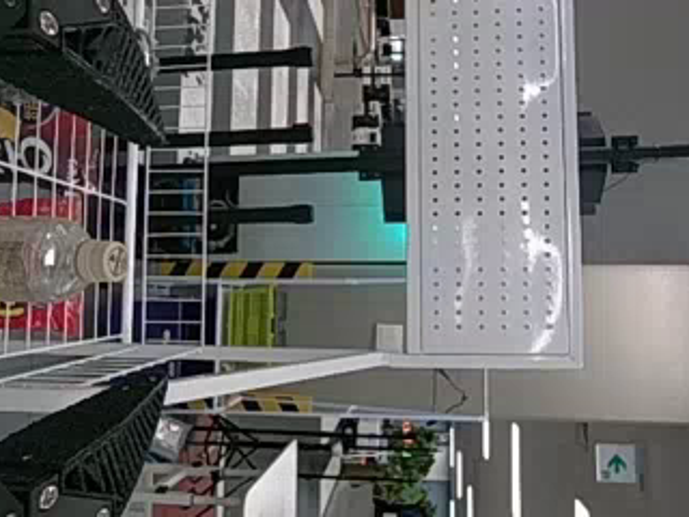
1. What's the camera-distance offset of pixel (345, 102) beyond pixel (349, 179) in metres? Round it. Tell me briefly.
Just about 4.8 meters.
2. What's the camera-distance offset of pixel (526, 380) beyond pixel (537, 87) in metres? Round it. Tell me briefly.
Just about 1.5 meters.
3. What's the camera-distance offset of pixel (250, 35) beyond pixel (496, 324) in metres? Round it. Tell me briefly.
Just about 3.1 meters.
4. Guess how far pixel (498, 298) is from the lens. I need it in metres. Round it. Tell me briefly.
It's 0.5 meters away.
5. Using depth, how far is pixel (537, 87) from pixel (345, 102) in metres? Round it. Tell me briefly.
Approximately 6.9 meters.
